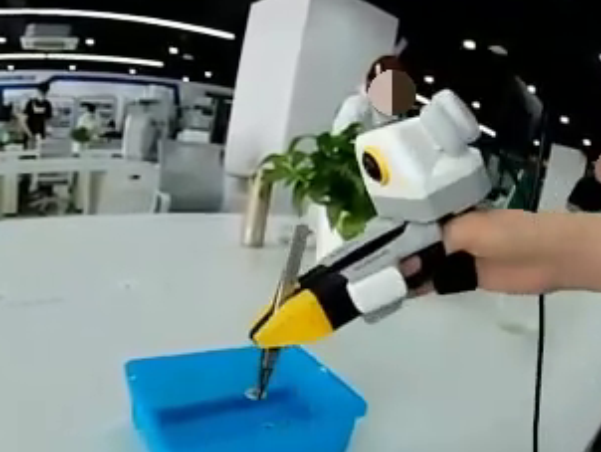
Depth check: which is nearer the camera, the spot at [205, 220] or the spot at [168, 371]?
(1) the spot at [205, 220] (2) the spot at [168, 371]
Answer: 2
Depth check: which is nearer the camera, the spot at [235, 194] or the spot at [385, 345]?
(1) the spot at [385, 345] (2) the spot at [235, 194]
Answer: 1
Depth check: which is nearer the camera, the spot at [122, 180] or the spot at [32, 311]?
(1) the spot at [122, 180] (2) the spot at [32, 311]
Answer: 2
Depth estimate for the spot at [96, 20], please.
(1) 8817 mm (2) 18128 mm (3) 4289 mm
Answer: 3
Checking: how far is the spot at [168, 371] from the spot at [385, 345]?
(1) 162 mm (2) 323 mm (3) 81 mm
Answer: 2
